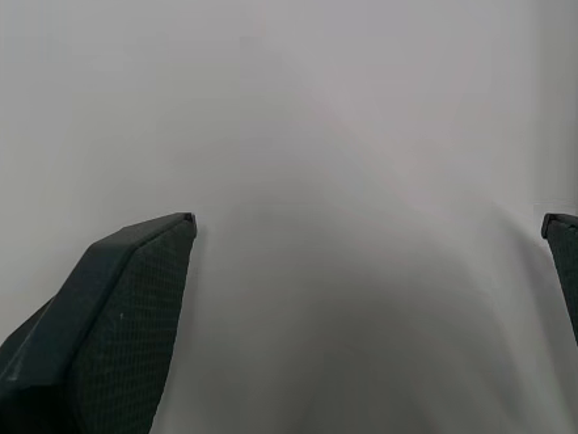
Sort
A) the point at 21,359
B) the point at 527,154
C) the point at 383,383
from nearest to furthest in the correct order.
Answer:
1. the point at 21,359
2. the point at 383,383
3. the point at 527,154

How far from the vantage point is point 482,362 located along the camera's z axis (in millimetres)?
100

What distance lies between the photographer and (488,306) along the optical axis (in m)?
0.106

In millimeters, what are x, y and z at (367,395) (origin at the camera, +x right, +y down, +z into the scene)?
(15, 33, 97)

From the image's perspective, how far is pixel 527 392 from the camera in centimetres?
9.8

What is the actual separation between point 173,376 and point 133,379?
27 mm

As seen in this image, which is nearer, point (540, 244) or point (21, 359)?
point (21, 359)

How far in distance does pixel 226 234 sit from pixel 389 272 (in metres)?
0.036

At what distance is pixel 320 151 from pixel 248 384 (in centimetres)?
5.8

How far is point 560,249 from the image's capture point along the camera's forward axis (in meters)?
0.090

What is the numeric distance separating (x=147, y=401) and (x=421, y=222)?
6.8cm

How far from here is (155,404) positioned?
81 millimetres

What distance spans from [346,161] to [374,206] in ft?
0.048

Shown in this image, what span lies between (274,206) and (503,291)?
5.3 centimetres

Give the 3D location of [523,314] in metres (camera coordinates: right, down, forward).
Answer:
(0.048, 0.020, 0.105)

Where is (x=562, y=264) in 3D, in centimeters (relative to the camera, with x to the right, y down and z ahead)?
(4.9, 0.8, 9.0)

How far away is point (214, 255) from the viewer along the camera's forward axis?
0.362ft

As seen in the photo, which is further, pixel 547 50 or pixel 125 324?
pixel 547 50

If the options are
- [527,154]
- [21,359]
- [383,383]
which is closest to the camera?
[21,359]

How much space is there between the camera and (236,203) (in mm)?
118

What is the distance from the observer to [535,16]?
0.551 feet

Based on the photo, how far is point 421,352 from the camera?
10.1 cm

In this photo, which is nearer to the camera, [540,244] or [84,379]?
[84,379]
